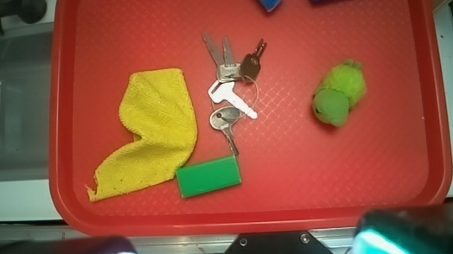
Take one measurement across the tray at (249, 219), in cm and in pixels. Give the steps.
Real span ≈ 44.4 cm
Opposite edges: (51, 97), (442, 83)
Span in pixels = √((442 - 51)² + (97 - 83)²) = 391 px
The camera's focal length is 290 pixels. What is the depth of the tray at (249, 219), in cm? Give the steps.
Depth = focal length × real span / span in pixels = 290 × 44.4 / 391 = 32.9 cm
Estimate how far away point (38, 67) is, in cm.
33.5
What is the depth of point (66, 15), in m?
0.320
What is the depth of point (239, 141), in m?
0.320
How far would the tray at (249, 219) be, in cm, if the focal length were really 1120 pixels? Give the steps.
Depth = focal length × real span / span in pixels = 1120 × 44.4 / 391 = 127.2 cm
